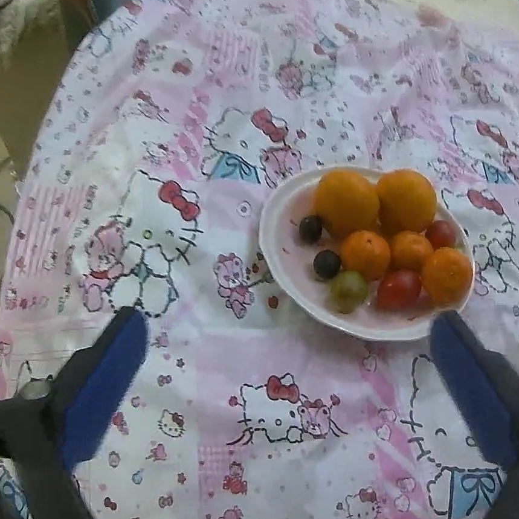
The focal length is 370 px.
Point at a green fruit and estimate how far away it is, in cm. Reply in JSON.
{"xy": [347, 290], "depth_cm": 28.3}
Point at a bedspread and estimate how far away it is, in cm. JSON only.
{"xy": [266, 437], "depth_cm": 20.8}
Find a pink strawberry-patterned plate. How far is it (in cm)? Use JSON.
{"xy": [290, 260], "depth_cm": 31.2}
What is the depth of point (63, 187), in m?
0.340
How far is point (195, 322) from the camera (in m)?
0.256
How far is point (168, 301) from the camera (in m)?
0.258
